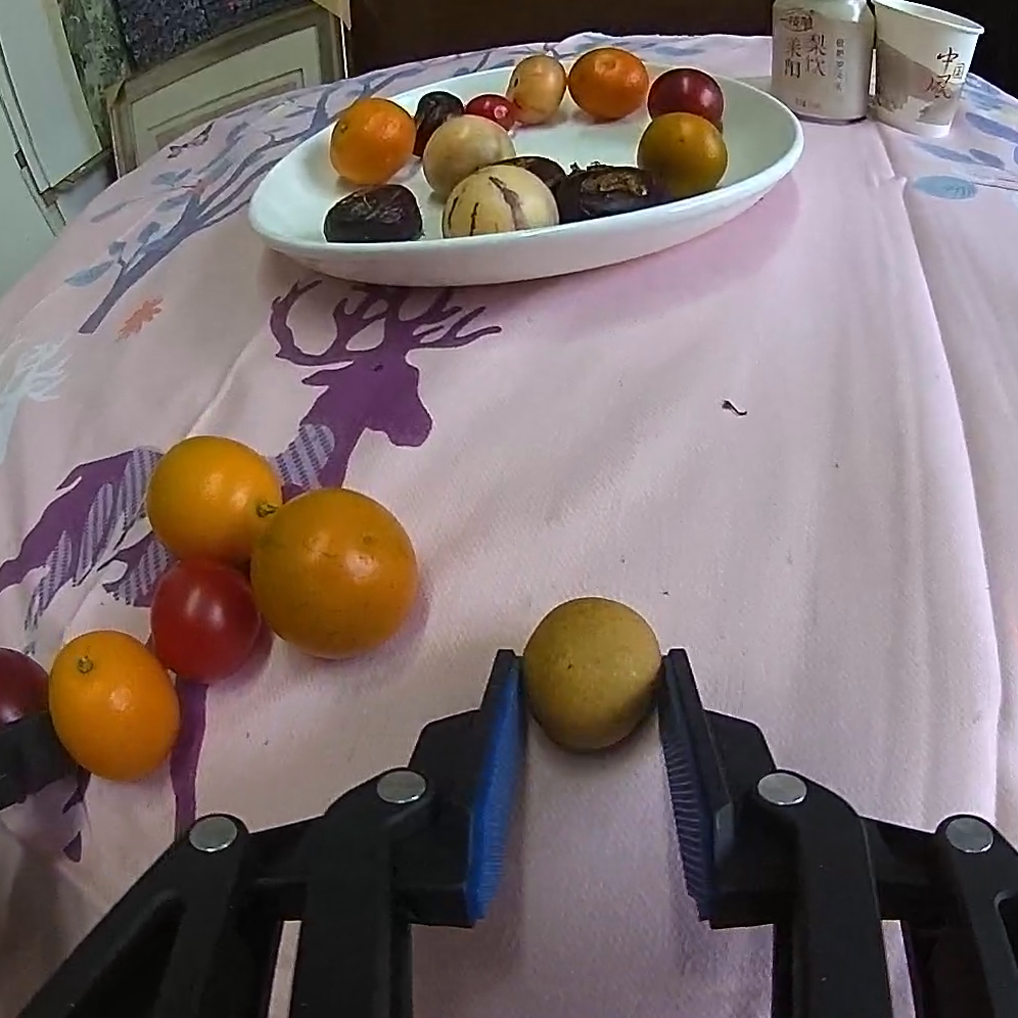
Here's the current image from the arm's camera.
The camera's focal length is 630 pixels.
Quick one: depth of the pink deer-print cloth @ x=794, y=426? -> Estimated at 16.8 cm.
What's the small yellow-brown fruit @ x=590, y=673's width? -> About 2.5 cm, judging by the image.
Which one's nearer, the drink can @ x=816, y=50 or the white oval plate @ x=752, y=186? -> The white oval plate, I think.
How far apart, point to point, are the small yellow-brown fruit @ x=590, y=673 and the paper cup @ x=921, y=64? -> Approximately 38.5 cm.
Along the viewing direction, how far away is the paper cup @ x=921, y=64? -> 26.6 cm.
